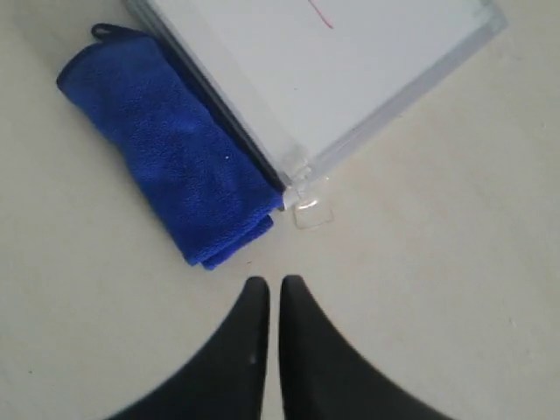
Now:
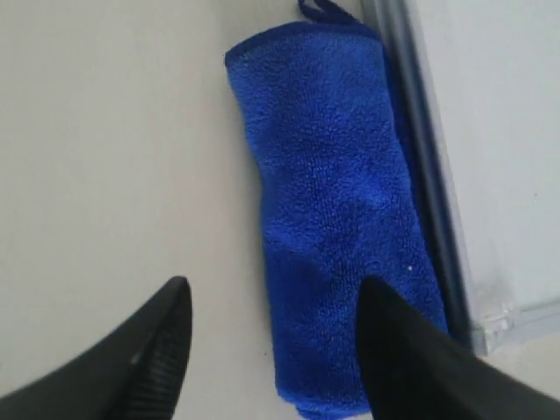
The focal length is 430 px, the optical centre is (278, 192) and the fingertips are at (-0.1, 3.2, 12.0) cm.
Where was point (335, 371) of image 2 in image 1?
[209, 227]
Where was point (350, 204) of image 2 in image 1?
[172, 135]
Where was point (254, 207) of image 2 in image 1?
[118, 165]
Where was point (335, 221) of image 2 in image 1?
[166, 148]
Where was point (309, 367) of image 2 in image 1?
[194, 234]
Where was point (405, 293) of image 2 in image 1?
[229, 171]
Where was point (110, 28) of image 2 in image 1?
out of view
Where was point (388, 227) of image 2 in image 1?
[203, 140]
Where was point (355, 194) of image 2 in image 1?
[173, 129]
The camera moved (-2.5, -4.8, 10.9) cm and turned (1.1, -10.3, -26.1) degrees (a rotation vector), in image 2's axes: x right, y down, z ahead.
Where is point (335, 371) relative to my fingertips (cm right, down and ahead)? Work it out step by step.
In image 1: (209, 227)
Lens distortion: small
With the camera's turn undone = (209, 227) rotated by (-1.1, 10.3, 26.1) degrees = (274, 218)
Parallax in y = 218 - 371 = -153 px
Pixels from centre = 218 - 192 = 26 px
Depth = (focal length * move down - pixels from centre * move ahead) / parallax = (430 * (-4.8) - 26 * 10.9) / (-153) = (-2064 - 283.4) / (-153) = -2347.4 / (-153) = 15.3 cm
Right of the camera = (x - centre x) * depth / focal length = (335 - 278) * 15.3 / 430 = 2.0 cm
Down from the camera = (y - centre y) * depth / focal length = (371 - 192) * 15.3 / 430 = 6.4 cm
From the fingertips = (right, down, depth) - fingertips = (2.0, 6.4, 15.3) - (-0.1, 3.2, 12.0) = (2.1, 3.2, 3.3) cm
Would closing now pinch that exact spot? no
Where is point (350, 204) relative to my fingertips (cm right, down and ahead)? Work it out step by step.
In image 1: (172, 135)
Lens distortion: small
With the camera's turn undone = (172, 135) rotated by (-1.1, 10.3, 26.1) degrees = (282, 122)
Parallax in y = 122 - 204 = -82 px
Pixels from centre = 122 - 192 = -70 px
Depth = (focal length * move down - pixels from centre * move ahead) / parallax = (430 * (-4.8) - (-70) * 10.9) / (-82) = (-2064 - (-763)) / (-82) = -1301 / (-82) = 15.9 cm
Right of the camera = (x - centre x) * depth / focal length = (350 - 278) * 15.9 / 430 = 2.7 cm
Down from the camera = (y - centre y) * depth / focal length = (204 - 192) * 15.9 / 430 = 0.4 cm
From the fingertips = (right, down, depth) - fingertips = (2.7, 0.4, 15.9) - (-0.1, 3.2, 12.0) = (2.8, -2.8, 3.9) cm
Would closing now pinch that exact spot? no
